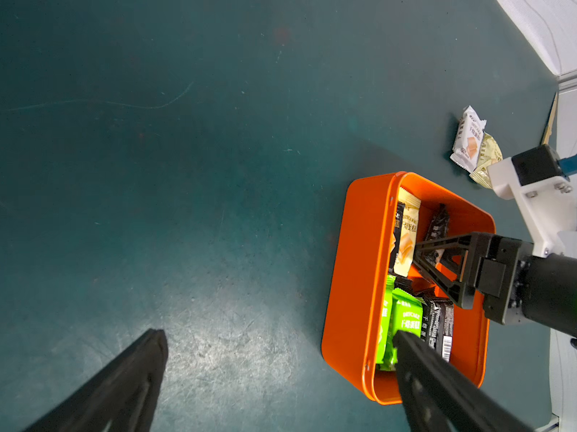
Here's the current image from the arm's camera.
fingertip offset to the white cookie packet @ column 470, row 132: 268 mm to the right, then 26 mm up, then 290 mm forward
forward reach from fingertips to the orange storage box @ column 352, row 321: 81 mm
the orange storage box @ column 352, row 321 lateral displacement relative to the gripper: 60 mm to the right
